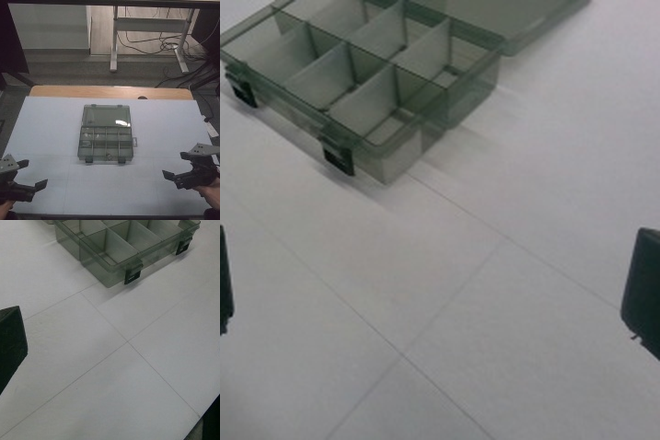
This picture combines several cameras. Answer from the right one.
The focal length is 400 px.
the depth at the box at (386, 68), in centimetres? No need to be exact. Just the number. 27
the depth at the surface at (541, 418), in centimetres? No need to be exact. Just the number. 20
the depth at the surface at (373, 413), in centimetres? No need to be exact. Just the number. 20
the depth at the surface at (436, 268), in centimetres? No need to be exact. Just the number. 24
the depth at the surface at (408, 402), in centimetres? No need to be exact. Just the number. 20
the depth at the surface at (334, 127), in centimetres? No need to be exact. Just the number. 25
